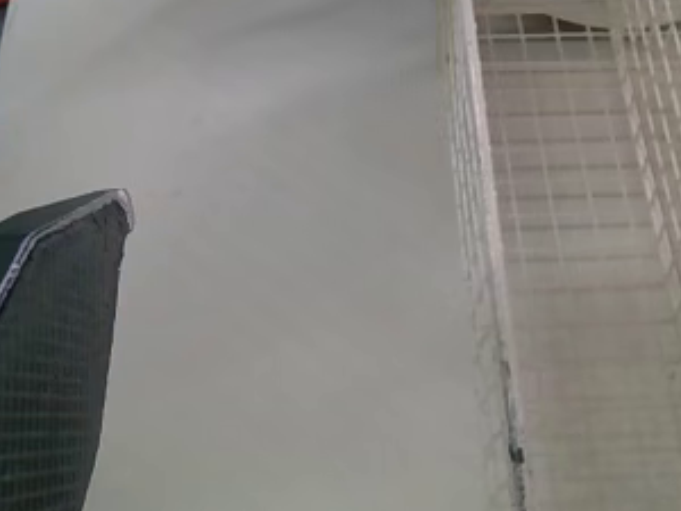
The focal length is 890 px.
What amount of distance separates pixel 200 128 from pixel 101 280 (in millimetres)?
260

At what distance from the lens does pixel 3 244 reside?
0.253 feet

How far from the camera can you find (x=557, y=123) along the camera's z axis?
13.34 inches

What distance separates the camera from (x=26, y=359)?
0.074m

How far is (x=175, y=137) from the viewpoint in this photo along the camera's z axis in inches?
13.57

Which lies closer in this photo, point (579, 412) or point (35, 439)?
point (35, 439)

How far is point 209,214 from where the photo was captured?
1.072ft

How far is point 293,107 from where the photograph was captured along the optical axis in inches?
13.73

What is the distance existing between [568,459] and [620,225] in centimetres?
8.9

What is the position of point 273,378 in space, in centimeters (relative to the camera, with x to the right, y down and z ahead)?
(-2.2, 4.0, 29.5)

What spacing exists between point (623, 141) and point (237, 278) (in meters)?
0.155

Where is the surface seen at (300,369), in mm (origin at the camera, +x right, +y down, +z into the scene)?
(-13, 37, 296)

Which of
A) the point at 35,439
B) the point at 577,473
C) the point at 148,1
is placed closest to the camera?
the point at 35,439

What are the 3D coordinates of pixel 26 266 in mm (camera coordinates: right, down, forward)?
(-26, 1, 75)

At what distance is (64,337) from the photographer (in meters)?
0.082

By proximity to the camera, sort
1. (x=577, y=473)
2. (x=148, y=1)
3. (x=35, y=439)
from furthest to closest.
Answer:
(x=148, y=1), (x=577, y=473), (x=35, y=439)

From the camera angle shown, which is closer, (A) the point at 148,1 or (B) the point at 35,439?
(B) the point at 35,439

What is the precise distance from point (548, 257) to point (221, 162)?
127 mm

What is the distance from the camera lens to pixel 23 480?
0.072 metres

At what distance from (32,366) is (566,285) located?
255 mm

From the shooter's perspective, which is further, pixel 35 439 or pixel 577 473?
pixel 577 473

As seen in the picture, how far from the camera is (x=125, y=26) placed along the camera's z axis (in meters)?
0.376

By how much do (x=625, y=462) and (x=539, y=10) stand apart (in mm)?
166
